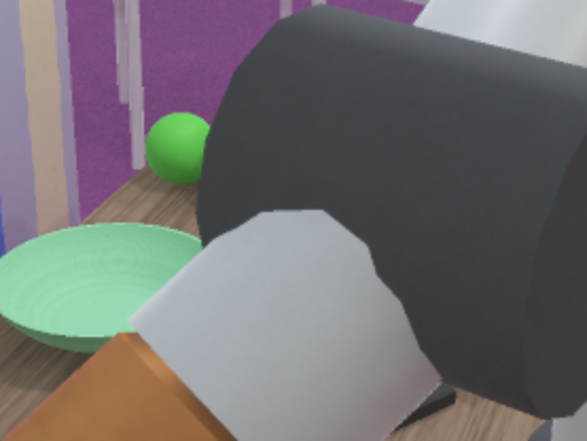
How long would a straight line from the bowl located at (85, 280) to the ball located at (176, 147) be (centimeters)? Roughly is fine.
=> roughly 19 centimeters
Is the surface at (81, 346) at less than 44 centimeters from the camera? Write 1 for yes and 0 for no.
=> 0
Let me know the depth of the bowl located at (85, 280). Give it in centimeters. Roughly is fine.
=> roughly 118 centimeters
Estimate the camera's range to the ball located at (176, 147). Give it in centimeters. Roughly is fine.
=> roughly 132 centimeters
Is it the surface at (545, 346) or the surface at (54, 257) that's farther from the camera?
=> the surface at (54, 257)
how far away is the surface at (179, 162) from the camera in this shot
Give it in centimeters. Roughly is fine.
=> roughly 132 centimeters
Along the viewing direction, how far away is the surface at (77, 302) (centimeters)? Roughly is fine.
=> roughly 116 centimeters
